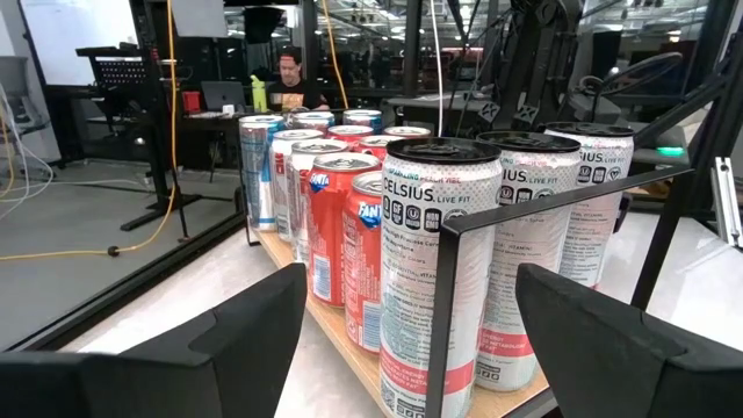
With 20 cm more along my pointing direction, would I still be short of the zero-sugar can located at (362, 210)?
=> nope
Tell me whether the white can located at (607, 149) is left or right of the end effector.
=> right
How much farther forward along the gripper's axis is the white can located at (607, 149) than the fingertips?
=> roughly 5.3 in
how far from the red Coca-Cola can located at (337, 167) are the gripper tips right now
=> roughly 7.2 in
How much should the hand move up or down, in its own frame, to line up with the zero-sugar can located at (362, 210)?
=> 0.9 in down
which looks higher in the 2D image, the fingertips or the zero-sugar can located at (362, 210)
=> the zero-sugar can located at (362, 210)
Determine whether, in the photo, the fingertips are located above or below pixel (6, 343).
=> above
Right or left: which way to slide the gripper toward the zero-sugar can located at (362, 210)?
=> left
